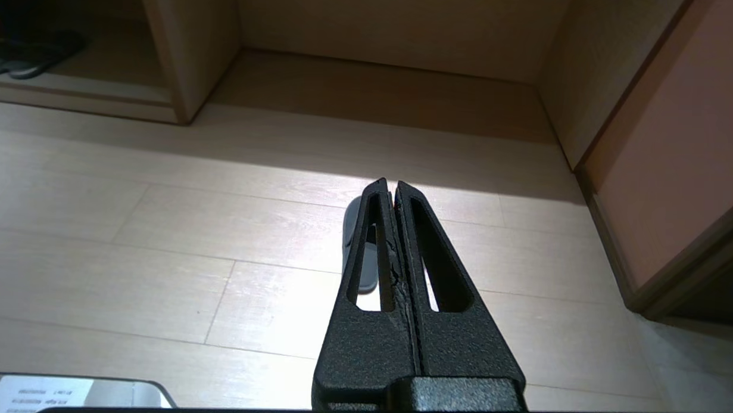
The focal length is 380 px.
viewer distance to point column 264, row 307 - 0.787 metres
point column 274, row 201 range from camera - 0.984 metres
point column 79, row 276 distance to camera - 0.790 metres
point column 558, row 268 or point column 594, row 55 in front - point column 558, row 268
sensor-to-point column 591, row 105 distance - 1.099 metres
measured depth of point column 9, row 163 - 0.980 metres
